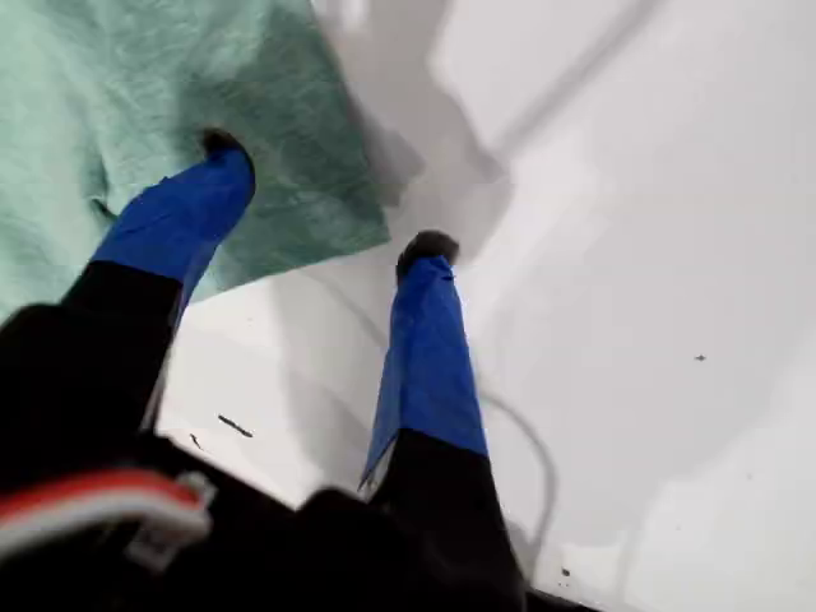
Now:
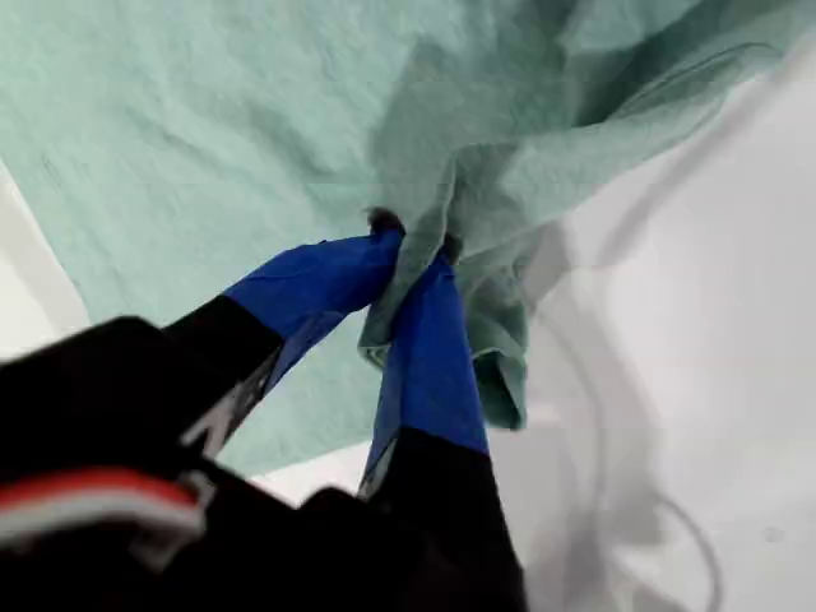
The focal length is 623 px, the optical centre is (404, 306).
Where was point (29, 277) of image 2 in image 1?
out of view
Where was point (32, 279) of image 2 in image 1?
out of view
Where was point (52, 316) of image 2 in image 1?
out of view
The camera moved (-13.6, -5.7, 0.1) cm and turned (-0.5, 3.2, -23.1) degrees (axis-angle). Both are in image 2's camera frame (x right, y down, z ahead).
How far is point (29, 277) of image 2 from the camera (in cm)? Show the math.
In image 1: out of view, so can't triangulate
Estimated depth ≈ 36.9 cm
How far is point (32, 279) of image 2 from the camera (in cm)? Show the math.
In image 1: out of view, so can't triangulate
Estimated depth ≈ 37.0 cm
